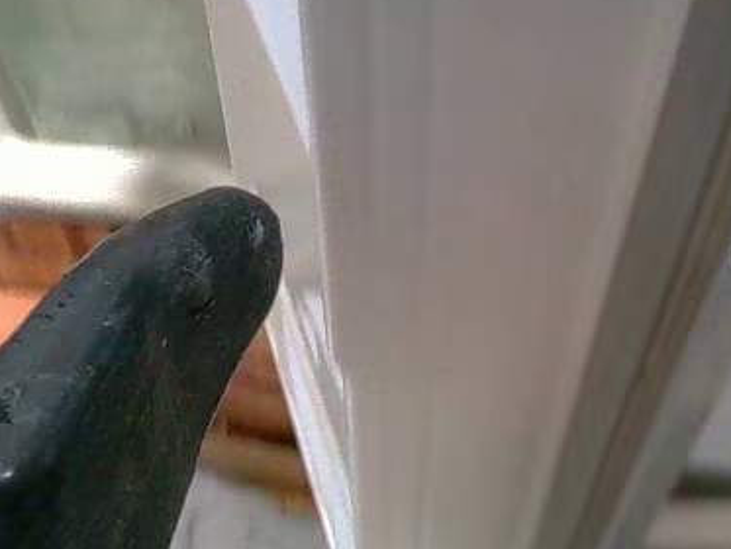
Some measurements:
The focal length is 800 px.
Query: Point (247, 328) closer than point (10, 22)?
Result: yes
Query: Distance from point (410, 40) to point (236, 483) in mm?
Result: ~838 mm
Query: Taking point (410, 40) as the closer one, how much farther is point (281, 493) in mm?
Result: Just about 764 mm.
